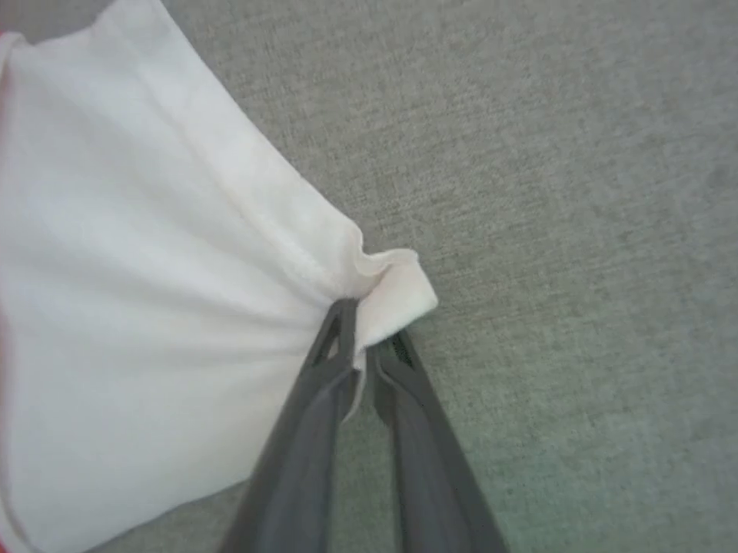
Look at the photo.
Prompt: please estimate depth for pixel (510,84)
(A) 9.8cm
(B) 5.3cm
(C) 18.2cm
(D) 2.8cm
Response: (A) 9.8cm

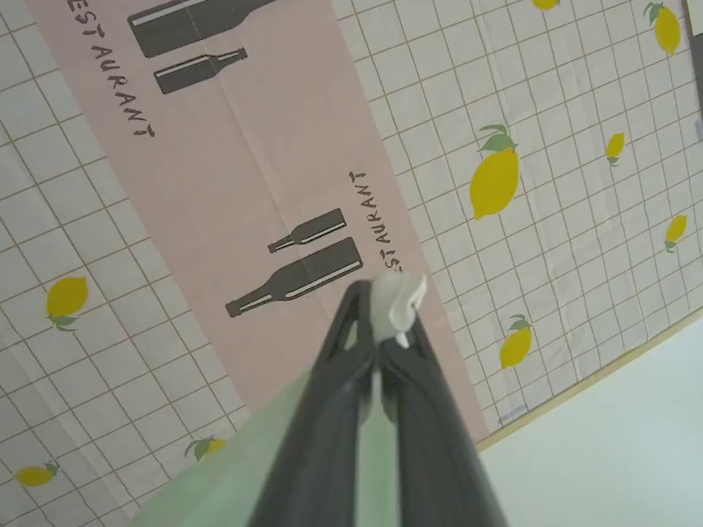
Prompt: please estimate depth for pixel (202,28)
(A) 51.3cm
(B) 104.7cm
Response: (A) 51.3cm

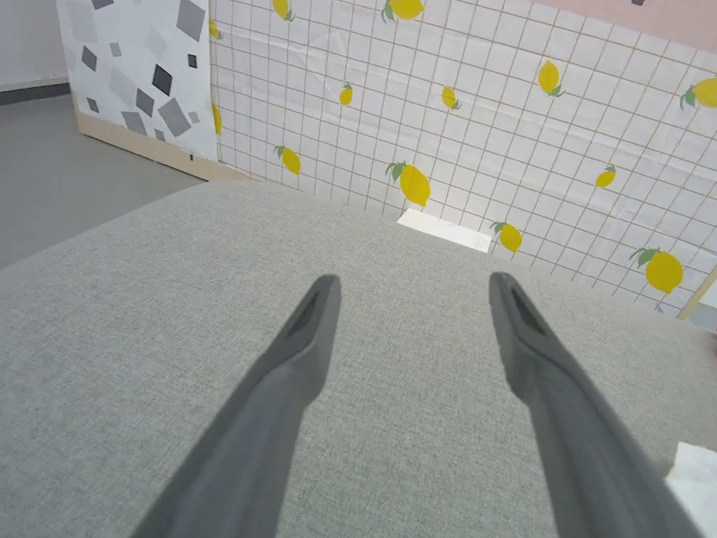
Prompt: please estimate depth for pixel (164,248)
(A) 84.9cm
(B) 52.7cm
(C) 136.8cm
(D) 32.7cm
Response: (D) 32.7cm

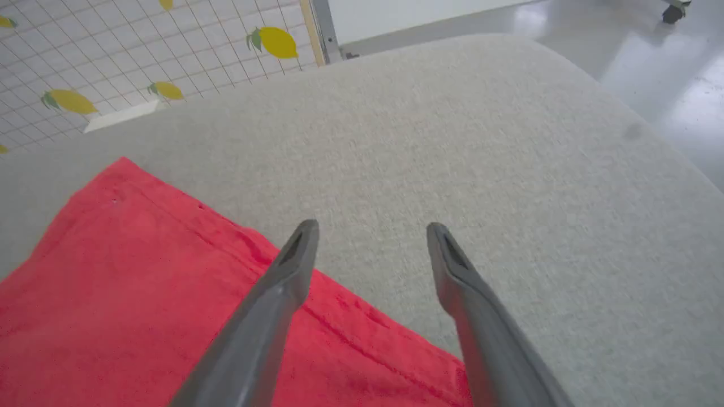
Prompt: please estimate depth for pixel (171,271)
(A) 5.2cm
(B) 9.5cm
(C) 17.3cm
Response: (C) 17.3cm

